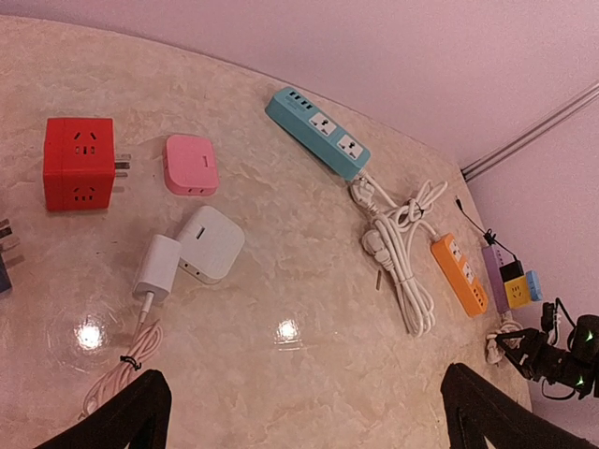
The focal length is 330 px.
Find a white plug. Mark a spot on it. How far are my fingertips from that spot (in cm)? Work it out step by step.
Where the fingertips would meet: pixel (304, 388), depth: about 9.4 cm
White plug: pixel (211, 238), depth: about 29.8 cm
Forward = object depth - fingertip depth = 29.8 - 9.4 = 20.4 cm
Right of the fingertips: about -8.4 cm
Down from the fingertips: about -3.8 cm
Distance = sqrt(forward^2 + right^2 + down^2) = sqrt(20.4^2 + (-8.4)^2 + (-3.8)^2) = 22.4 cm
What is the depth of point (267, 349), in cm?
29.9
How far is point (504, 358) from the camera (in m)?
0.57
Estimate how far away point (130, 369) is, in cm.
19.0
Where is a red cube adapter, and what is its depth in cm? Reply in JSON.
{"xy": [80, 172], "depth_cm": 20.5}
